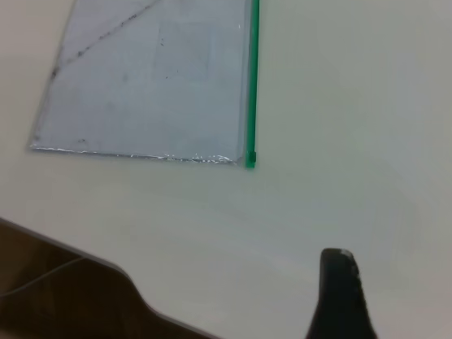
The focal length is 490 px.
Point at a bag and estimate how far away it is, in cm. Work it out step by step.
Pixel: (154, 63)
Edge pixels: (56, 58), (257, 62)
Size in the image = √((257 − 56)² + (62 − 58)²) = 201 px
Actual size ≈ 23.6 cm
Depth = focal length × actual size ÷ size in the image = 490 × 23.6 ÷ 201 = 57.5 cm
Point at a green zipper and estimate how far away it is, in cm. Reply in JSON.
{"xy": [254, 54], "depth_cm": 61.2}
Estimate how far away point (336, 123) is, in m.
0.57
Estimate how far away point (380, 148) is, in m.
0.56
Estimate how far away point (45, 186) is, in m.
0.50
